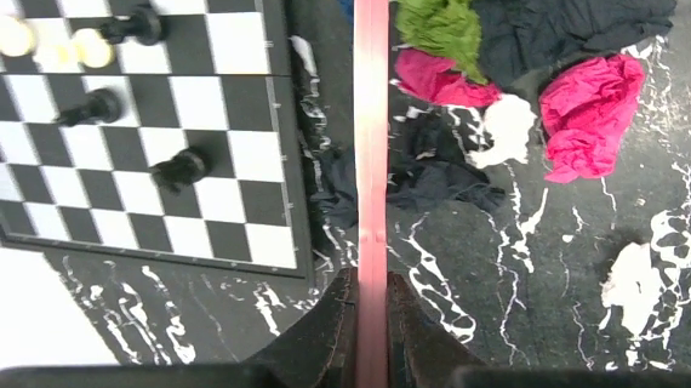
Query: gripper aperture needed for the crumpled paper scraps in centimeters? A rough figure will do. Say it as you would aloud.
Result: Five centimetres
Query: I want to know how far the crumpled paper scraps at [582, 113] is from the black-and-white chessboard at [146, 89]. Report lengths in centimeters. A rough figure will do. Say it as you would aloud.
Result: Twenty-eight centimetres
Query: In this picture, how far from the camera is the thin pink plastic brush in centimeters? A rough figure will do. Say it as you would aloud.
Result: Thirteen centimetres
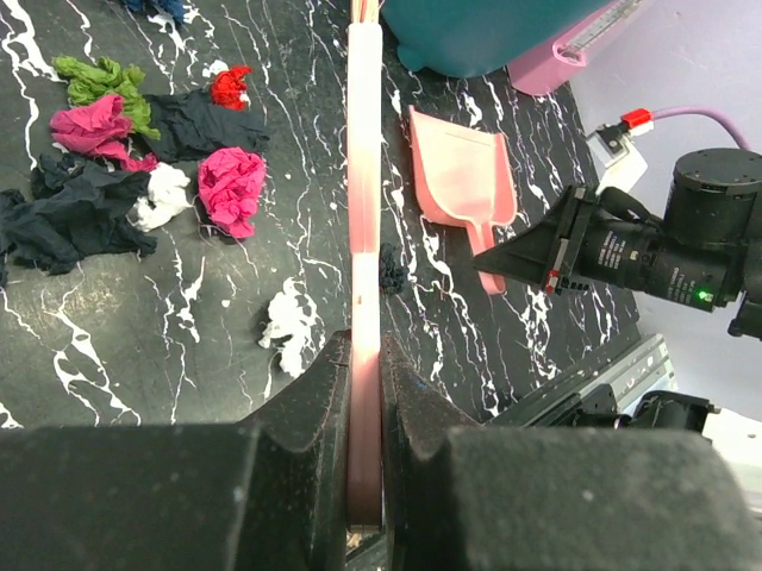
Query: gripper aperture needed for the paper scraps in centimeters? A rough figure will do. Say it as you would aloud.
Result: Four centimetres
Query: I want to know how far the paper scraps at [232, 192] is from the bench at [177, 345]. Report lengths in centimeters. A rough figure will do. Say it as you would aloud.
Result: Twelve centimetres
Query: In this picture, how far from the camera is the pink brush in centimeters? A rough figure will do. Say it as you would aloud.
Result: Fourteen centimetres
